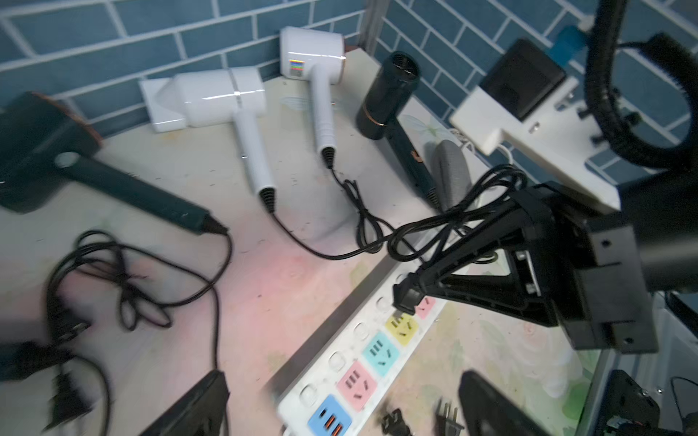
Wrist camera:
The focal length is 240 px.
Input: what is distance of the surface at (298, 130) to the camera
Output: 41.2 cm.
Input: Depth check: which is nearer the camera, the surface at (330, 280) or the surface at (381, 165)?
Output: The surface at (330, 280).
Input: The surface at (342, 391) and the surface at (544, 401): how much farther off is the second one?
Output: 7.9 cm.
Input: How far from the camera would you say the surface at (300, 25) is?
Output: 44.2 cm.
